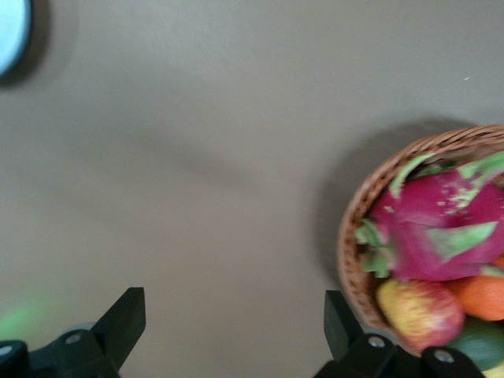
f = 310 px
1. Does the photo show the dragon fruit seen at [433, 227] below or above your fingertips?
Above.
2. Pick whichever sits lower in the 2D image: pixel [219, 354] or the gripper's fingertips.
Pixel [219, 354].
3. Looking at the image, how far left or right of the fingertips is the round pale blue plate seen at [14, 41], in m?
Left: 0.288 m.
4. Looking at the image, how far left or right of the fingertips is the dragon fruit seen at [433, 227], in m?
Right: 0.152 m.
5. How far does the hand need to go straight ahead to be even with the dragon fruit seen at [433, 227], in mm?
79 mm.
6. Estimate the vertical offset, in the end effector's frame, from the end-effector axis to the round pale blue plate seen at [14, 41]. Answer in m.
Up: 0.230 m.
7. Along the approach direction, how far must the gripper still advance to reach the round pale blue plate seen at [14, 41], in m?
0.234 m.
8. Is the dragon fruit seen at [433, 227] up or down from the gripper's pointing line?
Up.
